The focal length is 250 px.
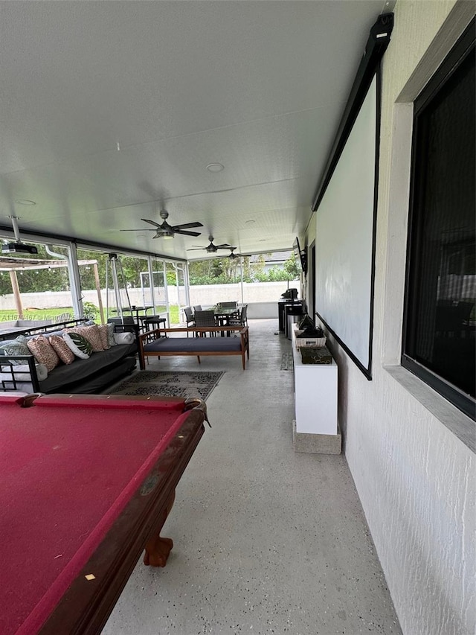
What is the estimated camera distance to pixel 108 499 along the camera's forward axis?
89cm

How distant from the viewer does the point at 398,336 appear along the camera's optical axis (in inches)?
47.2

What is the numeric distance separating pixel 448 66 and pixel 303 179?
231 centimetres

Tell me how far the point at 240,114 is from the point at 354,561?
276 centimetres

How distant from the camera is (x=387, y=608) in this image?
1119mm

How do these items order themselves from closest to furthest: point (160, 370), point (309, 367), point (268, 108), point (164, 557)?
point (164, 557) < point (268, 108) < point (309, 367) < point (160, 370)

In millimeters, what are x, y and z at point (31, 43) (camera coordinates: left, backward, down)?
(930, -1133, -1234)

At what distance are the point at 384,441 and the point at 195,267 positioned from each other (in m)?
10.7

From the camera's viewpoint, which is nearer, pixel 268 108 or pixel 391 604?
pixel 391 604

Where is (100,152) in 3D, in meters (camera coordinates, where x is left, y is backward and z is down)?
(1.14, -2.08, -1.37)

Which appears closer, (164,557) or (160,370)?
(164,557)

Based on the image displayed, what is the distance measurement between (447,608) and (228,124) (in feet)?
8.53

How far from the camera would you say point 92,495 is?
910 millimetres

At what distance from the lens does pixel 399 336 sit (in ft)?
3.93

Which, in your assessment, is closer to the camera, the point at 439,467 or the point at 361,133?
the point at 439,467

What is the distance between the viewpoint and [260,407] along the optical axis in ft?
9.80

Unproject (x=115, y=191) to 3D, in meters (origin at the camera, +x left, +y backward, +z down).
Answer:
(1.44, -2.96, -1.48)

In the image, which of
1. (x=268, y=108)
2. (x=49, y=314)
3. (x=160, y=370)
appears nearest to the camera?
(x=268, y=108)

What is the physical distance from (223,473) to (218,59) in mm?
2625

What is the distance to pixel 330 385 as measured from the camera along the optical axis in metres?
2.11

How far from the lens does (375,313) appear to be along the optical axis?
1328mm

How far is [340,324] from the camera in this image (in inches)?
86.8

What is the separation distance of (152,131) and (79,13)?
82 centimetres
